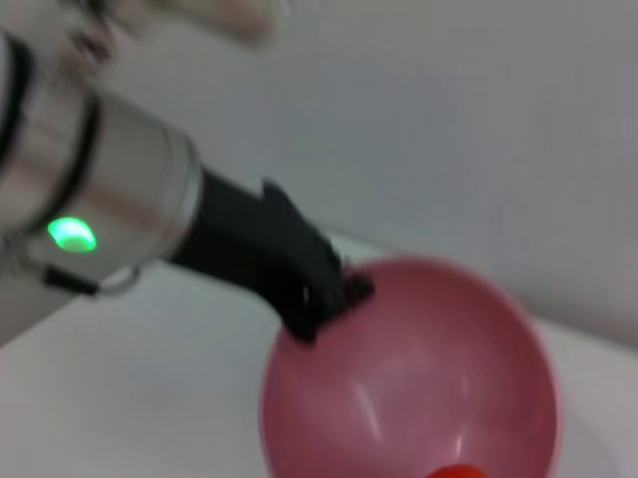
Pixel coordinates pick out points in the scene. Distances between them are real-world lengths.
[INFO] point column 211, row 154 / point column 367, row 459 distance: 43 centimeters
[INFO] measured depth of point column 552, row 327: 49 centimeters
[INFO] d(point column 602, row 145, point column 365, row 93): 19 centimeters
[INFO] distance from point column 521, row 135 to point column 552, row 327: 16 centimeters
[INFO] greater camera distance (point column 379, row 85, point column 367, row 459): point column 379, row 85
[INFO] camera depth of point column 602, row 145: 41 centimeters
